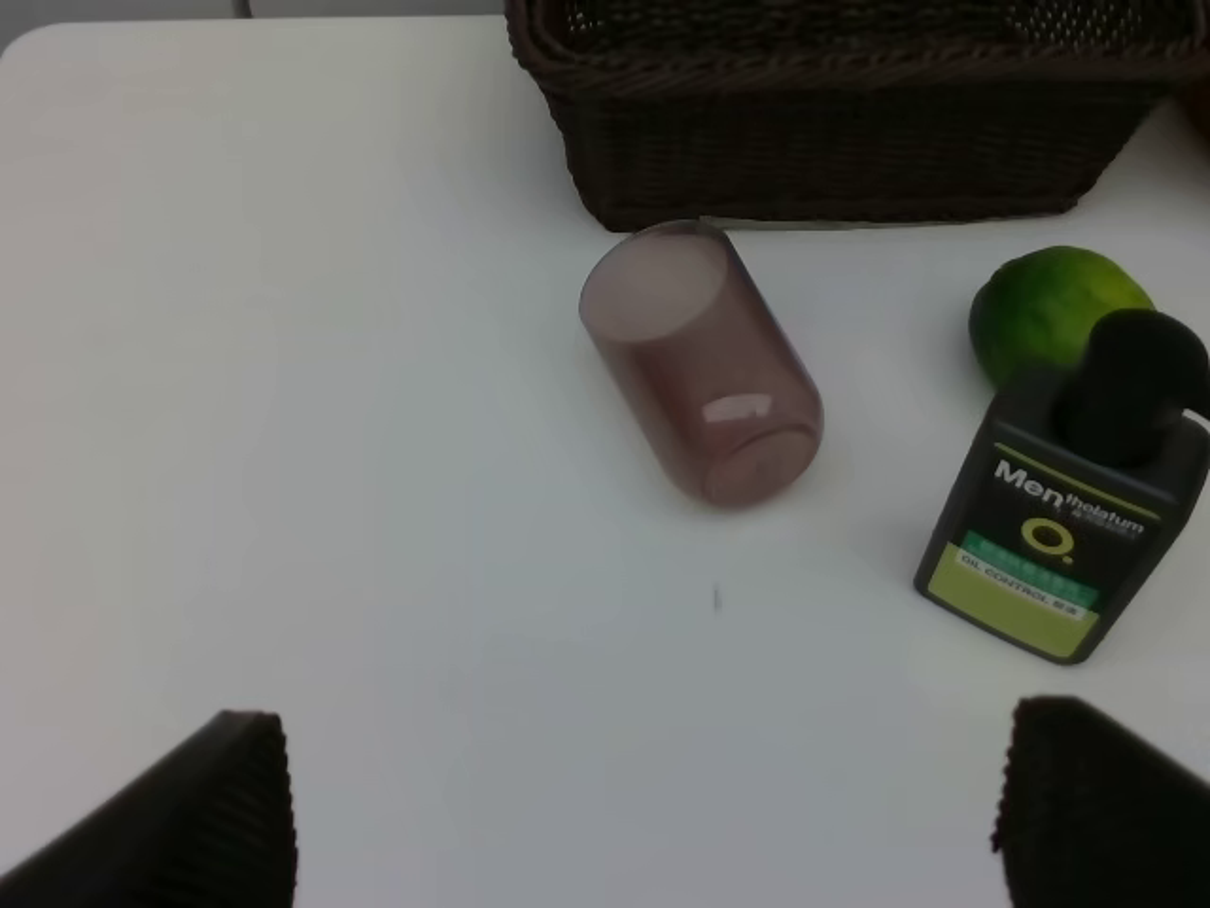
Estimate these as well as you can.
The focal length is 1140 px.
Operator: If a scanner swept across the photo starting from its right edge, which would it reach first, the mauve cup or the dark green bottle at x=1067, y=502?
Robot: the dark green bottle
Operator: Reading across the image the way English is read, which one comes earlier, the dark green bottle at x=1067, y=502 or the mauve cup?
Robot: the mauve cup
